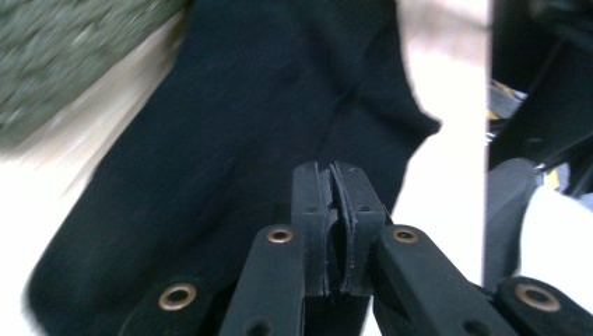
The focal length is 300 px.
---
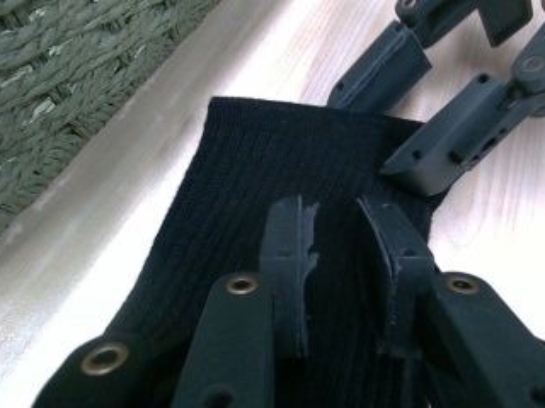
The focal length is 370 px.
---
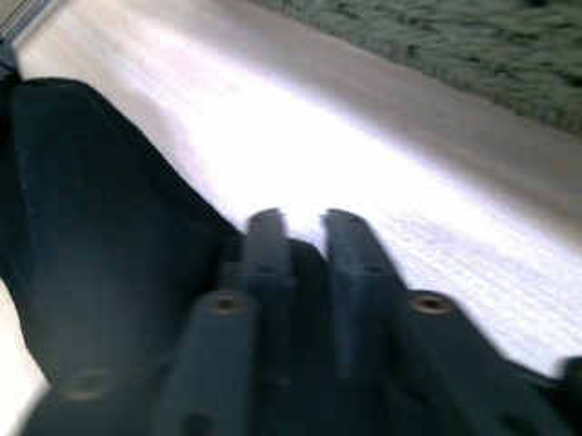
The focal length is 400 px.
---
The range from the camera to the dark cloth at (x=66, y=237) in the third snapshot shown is 10.6 cm.
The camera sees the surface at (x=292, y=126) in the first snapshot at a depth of 13.7 cm.
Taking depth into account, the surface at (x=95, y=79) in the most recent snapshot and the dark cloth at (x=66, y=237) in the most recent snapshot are 11.1 cm apart.
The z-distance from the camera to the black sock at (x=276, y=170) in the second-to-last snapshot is 10.3 cm.
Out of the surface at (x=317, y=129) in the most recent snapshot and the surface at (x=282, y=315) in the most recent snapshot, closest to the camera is the surface at (x=282, y=315) in the most recent snapshot.
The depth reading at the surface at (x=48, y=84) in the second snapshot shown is 10.0 cm.
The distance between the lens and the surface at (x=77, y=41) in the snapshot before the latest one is 10.4 cm.
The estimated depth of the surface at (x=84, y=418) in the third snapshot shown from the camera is 5.0 cm.
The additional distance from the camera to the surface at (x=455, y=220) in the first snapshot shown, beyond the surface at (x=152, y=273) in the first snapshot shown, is 6.9 cm.
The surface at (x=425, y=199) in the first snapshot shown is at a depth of 15.9 cm.
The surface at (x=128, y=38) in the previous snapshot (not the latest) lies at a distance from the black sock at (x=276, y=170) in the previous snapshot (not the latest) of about 6.8 cm.
